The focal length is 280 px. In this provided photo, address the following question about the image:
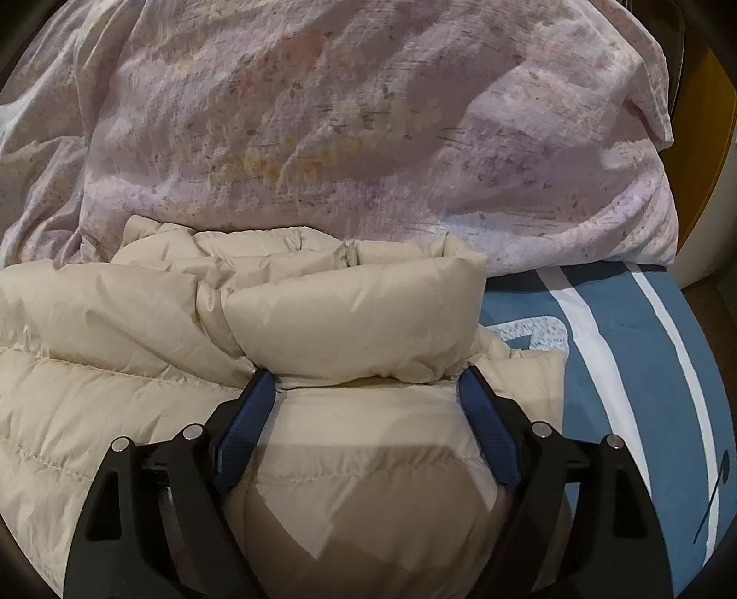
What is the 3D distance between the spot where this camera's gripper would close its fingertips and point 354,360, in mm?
38

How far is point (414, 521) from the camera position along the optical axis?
6.1cm

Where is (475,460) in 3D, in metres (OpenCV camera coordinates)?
(0.034, 0.051, 0.076)

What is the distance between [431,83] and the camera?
8.8 cm

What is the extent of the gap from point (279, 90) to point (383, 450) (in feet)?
0.46

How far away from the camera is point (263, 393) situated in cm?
9.2

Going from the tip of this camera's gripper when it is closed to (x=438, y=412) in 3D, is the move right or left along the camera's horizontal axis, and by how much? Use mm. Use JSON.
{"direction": "right", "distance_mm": 24}

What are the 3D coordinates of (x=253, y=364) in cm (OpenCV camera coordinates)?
(-4.5, 2.5, 10.3)

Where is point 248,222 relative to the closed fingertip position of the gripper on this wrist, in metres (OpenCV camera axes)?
(-0.063, -0.077, 0.006)

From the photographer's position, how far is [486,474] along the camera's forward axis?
0.230 ft

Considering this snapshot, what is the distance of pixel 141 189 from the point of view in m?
0.12

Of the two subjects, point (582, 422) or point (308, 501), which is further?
point (582, 422)

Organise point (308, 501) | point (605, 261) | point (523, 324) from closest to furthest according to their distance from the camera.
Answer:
point (308, 501), point (523, 324), point (605, 261)

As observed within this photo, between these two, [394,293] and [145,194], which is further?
[145,194]

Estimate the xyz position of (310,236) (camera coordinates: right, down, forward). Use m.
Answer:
(-0.029, -0.032, 0.138)

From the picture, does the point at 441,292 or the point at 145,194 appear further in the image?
the point at 145,194

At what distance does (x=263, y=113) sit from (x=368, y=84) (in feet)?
0.15

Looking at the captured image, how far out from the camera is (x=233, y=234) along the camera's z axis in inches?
5.26

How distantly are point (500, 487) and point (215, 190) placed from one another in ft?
0.55

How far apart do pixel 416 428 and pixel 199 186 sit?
14.6 centimetres

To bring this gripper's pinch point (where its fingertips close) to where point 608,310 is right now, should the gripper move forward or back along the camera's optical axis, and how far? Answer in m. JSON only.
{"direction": "forward", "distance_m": 0.022}

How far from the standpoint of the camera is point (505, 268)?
14.4cm

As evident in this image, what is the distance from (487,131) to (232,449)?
0.498 feet

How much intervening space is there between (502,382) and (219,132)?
16.3 cm

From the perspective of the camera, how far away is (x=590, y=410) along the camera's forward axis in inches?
4.35

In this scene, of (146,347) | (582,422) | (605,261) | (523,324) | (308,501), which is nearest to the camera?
(308,501)

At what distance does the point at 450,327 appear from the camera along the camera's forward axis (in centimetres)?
9.4
